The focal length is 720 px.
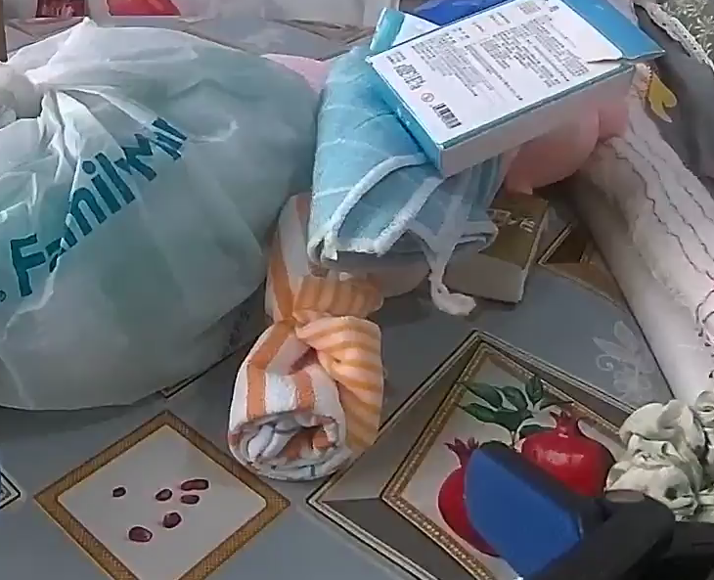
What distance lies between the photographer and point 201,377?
0.315 meters

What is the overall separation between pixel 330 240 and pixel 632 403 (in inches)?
6.81

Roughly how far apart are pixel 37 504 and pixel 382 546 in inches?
5.16

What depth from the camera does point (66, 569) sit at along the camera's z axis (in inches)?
9.14

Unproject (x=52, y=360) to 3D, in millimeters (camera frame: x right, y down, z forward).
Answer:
(-117, 28, 266)

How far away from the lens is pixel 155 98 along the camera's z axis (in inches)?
11.56

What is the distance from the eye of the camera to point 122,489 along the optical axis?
0.868 feet

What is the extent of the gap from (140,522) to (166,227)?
114 millimetres

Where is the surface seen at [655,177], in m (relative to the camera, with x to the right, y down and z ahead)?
(0.185, -0.066, 0.420)

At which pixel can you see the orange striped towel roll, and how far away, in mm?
[311, 382], 264 mm

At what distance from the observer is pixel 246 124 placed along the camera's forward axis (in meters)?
0.309

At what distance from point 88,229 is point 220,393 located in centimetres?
9.1

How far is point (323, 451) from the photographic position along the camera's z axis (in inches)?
10.61

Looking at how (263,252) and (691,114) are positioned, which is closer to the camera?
(263,252)

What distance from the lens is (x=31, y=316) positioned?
25.8 cm

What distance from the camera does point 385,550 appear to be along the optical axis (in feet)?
0.858

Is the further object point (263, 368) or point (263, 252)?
point (263, 252)

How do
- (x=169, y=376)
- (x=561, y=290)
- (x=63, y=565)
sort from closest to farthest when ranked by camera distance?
(x=63, y=565) < (x=169, y=376) < (x=561, y=290)
